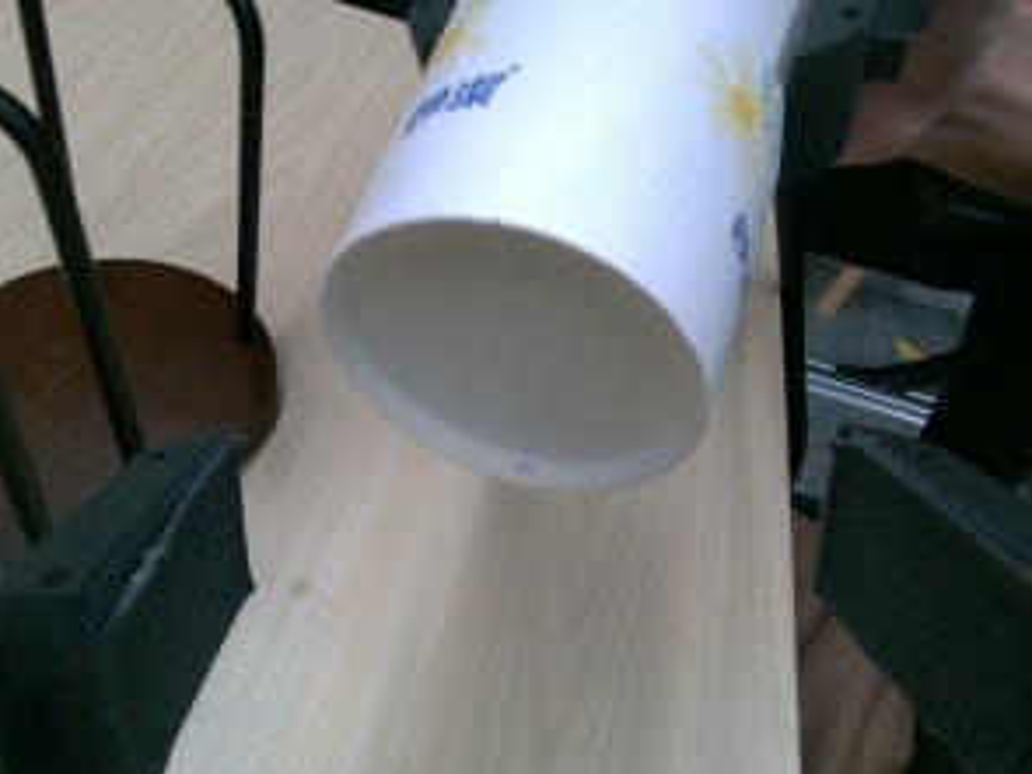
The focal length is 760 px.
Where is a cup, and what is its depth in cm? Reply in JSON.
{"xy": [536, 278], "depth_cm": 8.8}
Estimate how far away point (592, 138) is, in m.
0.089
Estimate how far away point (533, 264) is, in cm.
8.7
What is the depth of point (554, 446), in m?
0.111
